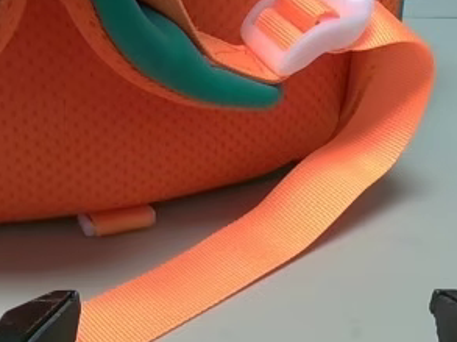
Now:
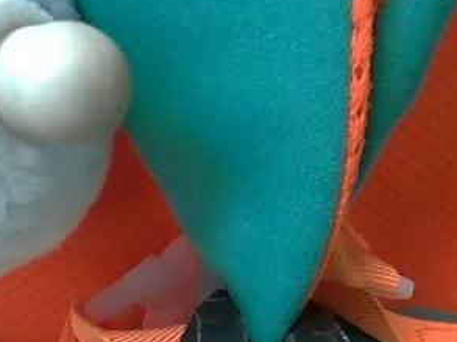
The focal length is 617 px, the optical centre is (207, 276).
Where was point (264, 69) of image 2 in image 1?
out of view
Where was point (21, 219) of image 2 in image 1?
out of view
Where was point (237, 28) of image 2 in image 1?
out of view
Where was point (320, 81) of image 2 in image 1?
out of view
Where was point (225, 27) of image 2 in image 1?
out of view
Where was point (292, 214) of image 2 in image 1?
out of view
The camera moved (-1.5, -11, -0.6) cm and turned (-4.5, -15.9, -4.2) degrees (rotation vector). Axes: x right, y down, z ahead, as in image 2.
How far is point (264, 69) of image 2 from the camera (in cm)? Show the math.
In image 1: out of view, so can't triangulate
Depth ~ 8.9 cm
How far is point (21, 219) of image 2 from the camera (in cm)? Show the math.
In image 1: out of view, so can't triangulate
Depth ~ 9.0 cm
